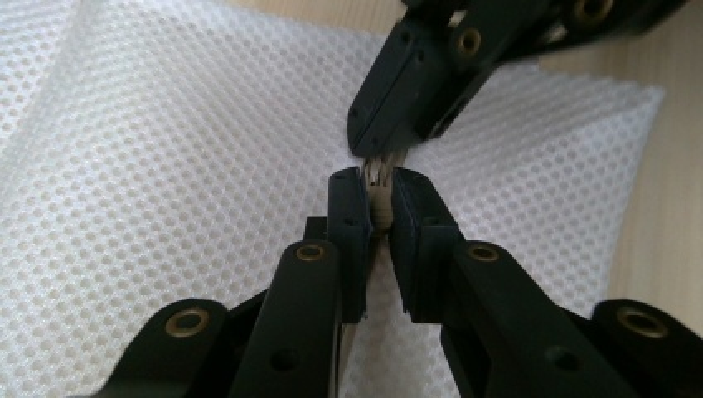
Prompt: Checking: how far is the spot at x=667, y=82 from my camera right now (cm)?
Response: 13.8 centimeters from the camera.

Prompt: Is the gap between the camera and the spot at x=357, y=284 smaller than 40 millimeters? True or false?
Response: False

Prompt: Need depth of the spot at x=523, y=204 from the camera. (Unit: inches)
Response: Somewhere near 4.7 inches.

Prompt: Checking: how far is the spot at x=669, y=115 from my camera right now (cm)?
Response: It's 13.5 centimeters away.

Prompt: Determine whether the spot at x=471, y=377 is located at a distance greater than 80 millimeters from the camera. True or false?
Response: False

